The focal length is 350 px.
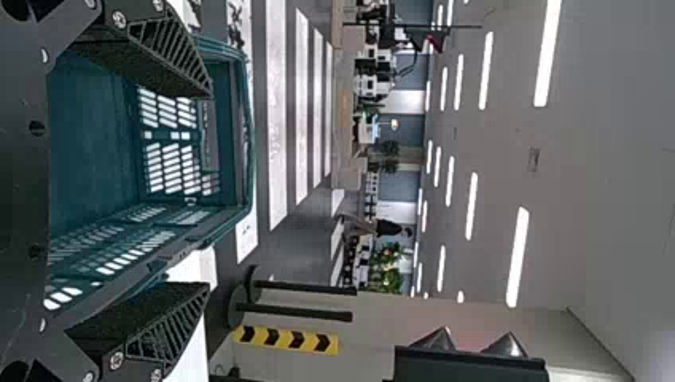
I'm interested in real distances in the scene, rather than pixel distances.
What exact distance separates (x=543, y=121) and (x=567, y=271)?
1.557 meters

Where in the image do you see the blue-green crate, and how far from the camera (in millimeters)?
(91, 150), 382 millimeters

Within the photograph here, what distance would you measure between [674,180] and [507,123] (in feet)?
9.502

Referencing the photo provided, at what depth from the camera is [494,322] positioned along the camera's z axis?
2750mm

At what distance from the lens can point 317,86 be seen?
195.72 inches

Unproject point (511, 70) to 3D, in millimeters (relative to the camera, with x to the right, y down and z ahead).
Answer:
(2346, -1601, 4623)

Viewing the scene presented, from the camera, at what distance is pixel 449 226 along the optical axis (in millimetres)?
8092

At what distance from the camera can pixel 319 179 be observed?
5421mm

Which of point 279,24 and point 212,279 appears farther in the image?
point 279,24

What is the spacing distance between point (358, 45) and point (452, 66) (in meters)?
3.553

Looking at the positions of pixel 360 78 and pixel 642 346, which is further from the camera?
pixel 360 78

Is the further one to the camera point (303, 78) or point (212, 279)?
point (303, 78)

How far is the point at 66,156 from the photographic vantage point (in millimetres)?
350

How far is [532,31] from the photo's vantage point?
13.139 ft

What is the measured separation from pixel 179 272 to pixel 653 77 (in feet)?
9.412

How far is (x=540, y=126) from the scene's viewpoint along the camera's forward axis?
3664 millimetres

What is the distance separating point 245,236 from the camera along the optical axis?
2720mm

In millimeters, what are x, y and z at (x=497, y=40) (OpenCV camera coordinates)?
(2475, -2310, 5313)
